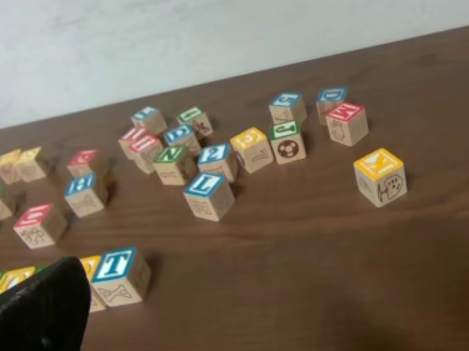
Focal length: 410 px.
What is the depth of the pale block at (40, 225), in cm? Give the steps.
Actual size ≈ 4.5 cm
Opposite edges: (26, 211), (57, 242)
Size in pixels = √((57 - 26)² + (242 - 211)²) = 44 px
Distance from the camera = focal length · actual size / size in pixels = 410 · 4.5 / 44 = 41.9 cm
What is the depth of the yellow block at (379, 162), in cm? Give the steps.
Actual size ≈ 2.9 cm
Opposite edges: (362, 172), (393, 155)
Size in pixels = √((393 - 362)² + (172 - 155)²) = 35 px
Distance from the camera = focal length · actual size / size in pixels = 410 · 2.9 / 35 = 34.0 cm
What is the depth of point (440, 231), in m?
0.291
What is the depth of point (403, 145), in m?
0.385
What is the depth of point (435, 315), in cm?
24.2
